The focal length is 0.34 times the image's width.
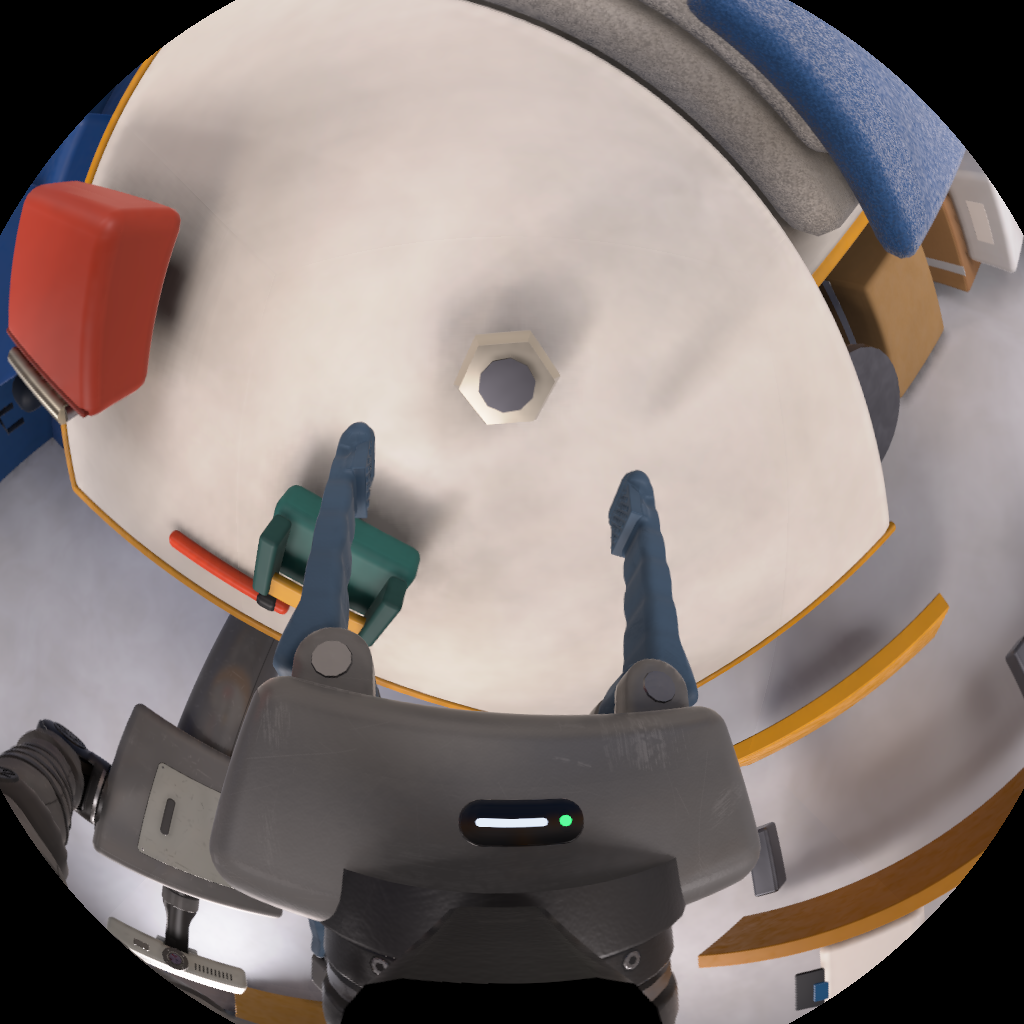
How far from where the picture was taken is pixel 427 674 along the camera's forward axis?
437 mm

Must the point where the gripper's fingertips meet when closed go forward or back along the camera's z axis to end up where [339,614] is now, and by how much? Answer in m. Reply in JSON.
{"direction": "back", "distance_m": 0.096}

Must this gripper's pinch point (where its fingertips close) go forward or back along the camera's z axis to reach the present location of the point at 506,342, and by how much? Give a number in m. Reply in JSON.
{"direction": "back", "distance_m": 0.021}

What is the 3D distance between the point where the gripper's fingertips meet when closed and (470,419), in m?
0.071

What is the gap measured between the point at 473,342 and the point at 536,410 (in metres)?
0.047

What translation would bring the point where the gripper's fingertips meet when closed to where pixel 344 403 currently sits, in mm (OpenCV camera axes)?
(-110, -55, 42)

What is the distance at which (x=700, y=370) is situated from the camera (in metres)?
0.206

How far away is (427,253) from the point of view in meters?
0.163

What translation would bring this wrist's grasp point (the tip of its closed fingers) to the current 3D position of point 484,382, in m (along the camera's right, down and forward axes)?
(-0.006, -0.041, -0.015)

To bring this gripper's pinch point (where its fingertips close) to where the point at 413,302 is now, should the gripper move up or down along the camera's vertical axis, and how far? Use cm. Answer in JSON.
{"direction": "up", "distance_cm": 10.6}

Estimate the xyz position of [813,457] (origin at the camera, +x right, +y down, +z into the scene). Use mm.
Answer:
(286, -52, 243)

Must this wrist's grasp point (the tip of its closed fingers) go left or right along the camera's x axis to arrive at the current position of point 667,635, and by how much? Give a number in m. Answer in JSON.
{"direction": "right", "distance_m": 0.052}

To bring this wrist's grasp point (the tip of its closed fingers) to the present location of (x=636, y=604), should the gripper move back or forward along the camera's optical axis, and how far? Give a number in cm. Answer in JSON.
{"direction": "back", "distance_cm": 6.1}

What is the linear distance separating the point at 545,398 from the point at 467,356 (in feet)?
0.147

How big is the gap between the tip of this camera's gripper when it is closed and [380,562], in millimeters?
122

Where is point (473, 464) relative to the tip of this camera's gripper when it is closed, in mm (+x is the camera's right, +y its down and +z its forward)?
(-21, -13, 74)

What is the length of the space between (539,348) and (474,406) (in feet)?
0.145

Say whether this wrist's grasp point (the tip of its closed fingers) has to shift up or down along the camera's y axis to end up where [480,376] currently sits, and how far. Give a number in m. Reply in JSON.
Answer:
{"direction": "up", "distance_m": 0.044}

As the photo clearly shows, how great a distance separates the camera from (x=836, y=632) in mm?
656

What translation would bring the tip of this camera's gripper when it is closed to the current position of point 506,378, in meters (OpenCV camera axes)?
(0.004, -0.043, -0.016)
